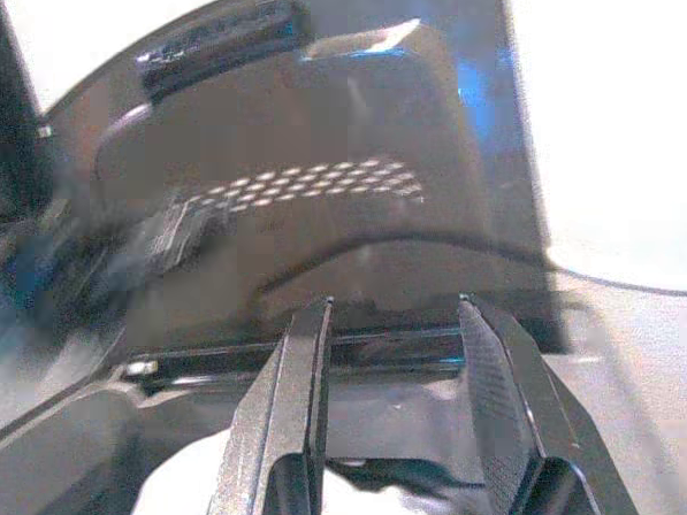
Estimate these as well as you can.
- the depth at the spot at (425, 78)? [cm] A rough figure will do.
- Maybe 34 cm.
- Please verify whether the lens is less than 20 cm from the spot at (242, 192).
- No
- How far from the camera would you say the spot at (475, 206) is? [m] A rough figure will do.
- It's roughly 0.35 m from the lens.
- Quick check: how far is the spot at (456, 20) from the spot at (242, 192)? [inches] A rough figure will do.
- Looks like 9 in.
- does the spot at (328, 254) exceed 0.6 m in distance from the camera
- No
